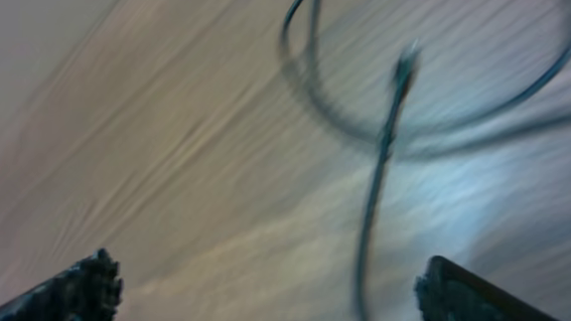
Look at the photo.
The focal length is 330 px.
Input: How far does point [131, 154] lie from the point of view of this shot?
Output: approximately 0.366 m
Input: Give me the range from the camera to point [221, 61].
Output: approximately 0.318 m
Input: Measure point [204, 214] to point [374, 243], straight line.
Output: approximately 0.153 m
